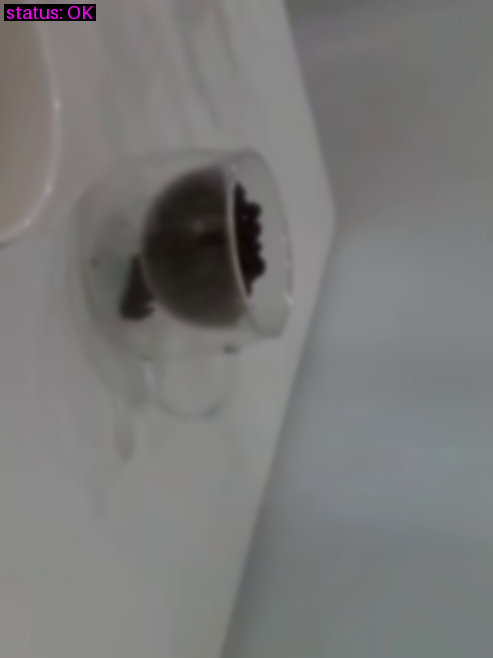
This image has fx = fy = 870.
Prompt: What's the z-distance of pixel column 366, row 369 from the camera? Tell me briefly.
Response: 62.9 cm, roughly.

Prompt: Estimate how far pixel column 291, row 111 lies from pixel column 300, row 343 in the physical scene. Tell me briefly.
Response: About 20.5 cm.

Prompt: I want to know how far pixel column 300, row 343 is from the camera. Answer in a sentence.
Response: Its depth is about 67.3 cm.

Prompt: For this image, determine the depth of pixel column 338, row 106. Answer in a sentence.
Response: It's about 97.2 cm away.

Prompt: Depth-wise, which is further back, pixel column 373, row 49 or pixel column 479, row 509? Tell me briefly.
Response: Probably pixel column 373, row 49.

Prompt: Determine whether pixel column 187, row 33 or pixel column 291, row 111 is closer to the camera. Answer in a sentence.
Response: Pixel column 187, row 33 is closest.

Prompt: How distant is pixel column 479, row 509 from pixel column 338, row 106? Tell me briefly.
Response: Around 58.7 cm.

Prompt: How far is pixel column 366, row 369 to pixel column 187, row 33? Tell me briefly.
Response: Around 26.3 cm.

